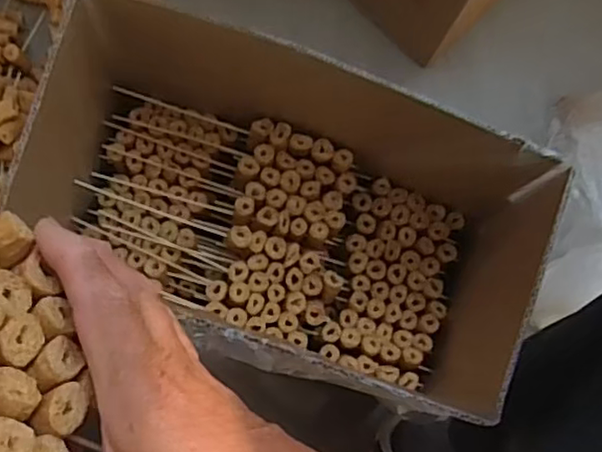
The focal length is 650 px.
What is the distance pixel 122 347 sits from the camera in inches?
8.26

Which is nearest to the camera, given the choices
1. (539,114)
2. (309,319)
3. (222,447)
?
(222,447)

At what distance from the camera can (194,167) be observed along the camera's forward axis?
63.1cm

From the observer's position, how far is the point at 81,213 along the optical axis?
617 mm

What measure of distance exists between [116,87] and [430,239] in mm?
328

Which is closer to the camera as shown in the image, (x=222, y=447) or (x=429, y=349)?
(x=222, y=447)

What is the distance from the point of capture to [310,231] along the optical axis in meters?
0.606

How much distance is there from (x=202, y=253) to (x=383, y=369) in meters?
0.200

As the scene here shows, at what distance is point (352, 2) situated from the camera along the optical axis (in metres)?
0.866

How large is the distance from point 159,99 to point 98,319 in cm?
45.1

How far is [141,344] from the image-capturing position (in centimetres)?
21.3

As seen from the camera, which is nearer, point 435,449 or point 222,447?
point 222,447

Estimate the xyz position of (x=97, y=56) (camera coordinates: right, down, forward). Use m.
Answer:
(-0.169, -0.136, 0.553)

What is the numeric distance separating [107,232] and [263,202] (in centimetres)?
14.9

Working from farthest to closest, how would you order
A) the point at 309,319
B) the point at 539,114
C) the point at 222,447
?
1. the point at 539,114
2. the point at 309,319
3. the point at 222,447

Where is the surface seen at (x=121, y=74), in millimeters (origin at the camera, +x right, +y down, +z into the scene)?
(-166, -134, 611)

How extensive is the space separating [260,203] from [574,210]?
36.2 cm

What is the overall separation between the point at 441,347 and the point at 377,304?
0.072 meters

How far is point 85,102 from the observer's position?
55.8cm

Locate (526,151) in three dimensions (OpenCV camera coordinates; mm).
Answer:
(158, -49, 498)

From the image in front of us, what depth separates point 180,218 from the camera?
24.15 inches

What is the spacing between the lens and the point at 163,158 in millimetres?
628
